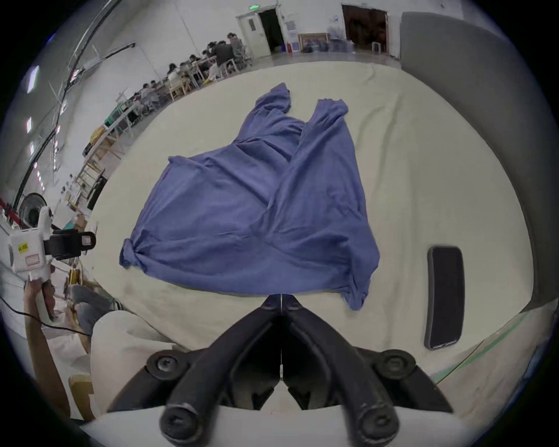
Input: Give me the range from the camera to the surface at (x=215, y=256). [metres]
Output: Somewhere near 0.241 m.
Input: Need the closer of the surface at (x=399, y=225) and the surface at (x=244, y=178) to the camera.
Output: The surface at (x=399, y=225) is closer.
Input: Which is farther from the spot the photo was taken from, the surface at (x=175, y=233) or the surface at (x=224, y=90)?
Output: The surface at (x=224, y=90).
Input: Camera distance of the surface at (x=308, y=229) in metres?
Output: Around 0.224 m.
